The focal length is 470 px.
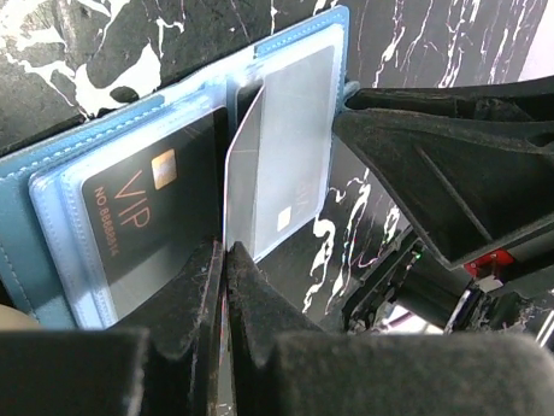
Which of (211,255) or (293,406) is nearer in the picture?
(293,406)

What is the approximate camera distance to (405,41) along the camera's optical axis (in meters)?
0.259

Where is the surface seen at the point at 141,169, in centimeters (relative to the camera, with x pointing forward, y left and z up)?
(13.2, 3.9, 1.1)

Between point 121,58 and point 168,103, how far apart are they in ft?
0.067

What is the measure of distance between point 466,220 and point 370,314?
9.70 inches

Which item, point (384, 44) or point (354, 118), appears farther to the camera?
point (384, 44)

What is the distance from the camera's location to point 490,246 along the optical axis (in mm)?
195

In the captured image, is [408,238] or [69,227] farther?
[408,238]

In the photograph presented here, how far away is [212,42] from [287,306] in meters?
0.090

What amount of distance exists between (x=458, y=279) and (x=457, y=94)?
0.886 ft

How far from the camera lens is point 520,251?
0.195 meters

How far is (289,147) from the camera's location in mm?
194

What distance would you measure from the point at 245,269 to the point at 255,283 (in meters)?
0.011

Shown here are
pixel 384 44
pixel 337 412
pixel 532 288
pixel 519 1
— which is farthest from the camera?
pixel 519 1

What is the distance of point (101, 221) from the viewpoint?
127 millimetres

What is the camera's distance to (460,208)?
0.676 feet

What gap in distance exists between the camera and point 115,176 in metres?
0.125

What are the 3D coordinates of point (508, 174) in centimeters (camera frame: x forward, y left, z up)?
(19.0, -8.9, 1.3)

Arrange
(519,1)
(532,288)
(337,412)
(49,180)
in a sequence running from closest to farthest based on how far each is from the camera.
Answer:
(337,412)
(49,180)
(532,288)
(519,1)

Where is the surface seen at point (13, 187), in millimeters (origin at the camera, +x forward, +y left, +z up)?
(108, 64, 5)

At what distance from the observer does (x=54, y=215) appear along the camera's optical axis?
115 millimetres

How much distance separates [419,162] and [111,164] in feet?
0.436

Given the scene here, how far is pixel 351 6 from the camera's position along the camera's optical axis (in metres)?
0.199
